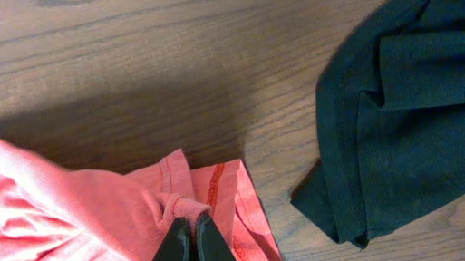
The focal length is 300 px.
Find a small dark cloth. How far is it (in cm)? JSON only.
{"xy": [399, 91], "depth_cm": 18.8}
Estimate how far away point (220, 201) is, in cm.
21.2
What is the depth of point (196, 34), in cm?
24.3
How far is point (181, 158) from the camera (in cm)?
22.5
